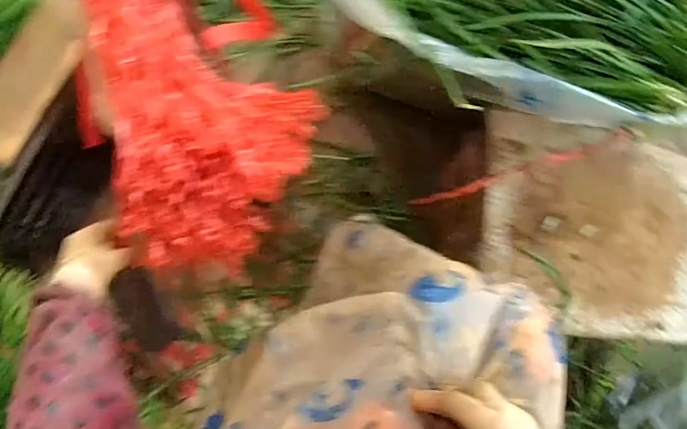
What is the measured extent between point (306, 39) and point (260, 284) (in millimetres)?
532

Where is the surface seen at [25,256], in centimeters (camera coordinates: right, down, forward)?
(-62.6, 5.3, 73.4)

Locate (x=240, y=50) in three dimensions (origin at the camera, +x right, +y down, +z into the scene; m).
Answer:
(-0.228, -0.383, 0.973)

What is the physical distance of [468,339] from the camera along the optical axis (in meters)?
0.377

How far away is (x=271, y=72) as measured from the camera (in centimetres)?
89.8

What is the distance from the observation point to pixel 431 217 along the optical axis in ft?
2.716

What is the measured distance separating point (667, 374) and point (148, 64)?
3.600 ft

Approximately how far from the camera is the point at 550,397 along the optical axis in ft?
1.271

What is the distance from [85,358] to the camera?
12.24 inches

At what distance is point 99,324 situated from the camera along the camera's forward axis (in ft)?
1.123

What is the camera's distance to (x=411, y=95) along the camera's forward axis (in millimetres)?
893

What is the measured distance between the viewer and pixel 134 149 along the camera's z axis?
1.340 ft

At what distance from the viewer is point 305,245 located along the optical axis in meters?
0.824

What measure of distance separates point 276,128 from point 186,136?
0.278 ft

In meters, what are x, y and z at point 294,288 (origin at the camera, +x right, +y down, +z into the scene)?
(-0.095, 0.140, 0.856)

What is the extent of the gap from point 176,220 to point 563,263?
0.502 metres

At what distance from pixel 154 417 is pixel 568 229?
2.453 feet
